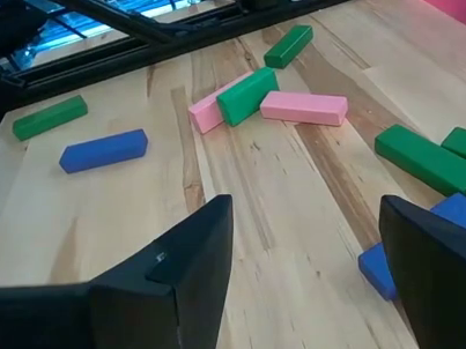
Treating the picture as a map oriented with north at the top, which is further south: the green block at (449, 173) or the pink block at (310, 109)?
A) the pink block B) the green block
B
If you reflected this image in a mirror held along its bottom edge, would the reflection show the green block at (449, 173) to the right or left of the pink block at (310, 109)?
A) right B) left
A
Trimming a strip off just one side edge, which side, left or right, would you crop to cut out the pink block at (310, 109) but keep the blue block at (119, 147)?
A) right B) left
A
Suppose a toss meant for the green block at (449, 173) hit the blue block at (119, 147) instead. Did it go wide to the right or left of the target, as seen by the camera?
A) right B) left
B
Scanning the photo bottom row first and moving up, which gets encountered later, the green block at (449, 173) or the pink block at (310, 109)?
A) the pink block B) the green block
A
